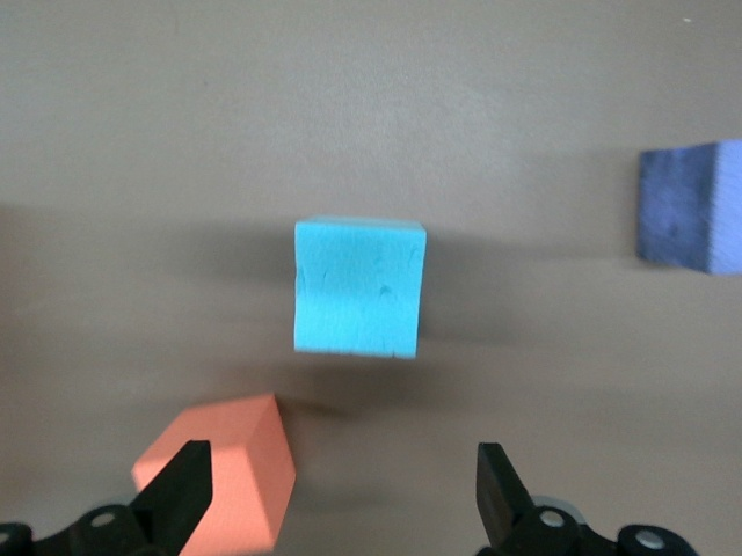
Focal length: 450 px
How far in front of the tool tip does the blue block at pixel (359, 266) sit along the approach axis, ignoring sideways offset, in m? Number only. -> 0.043
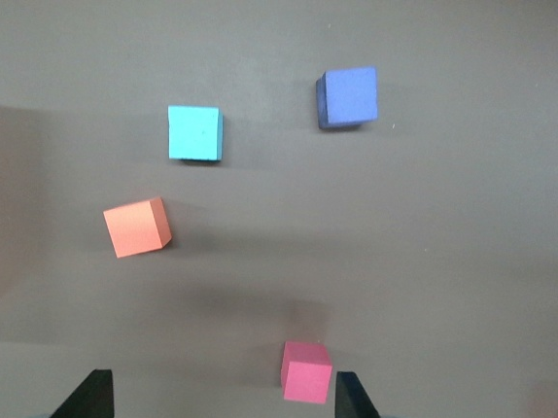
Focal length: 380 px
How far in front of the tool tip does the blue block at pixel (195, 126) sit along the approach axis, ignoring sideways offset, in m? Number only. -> 0.289
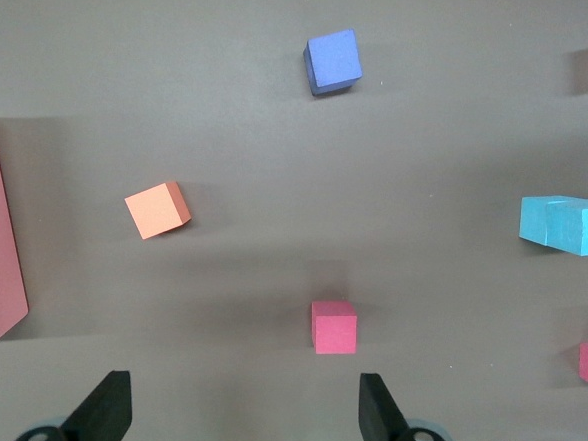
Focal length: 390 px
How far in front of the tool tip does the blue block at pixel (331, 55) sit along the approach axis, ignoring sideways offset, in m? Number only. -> 0.339
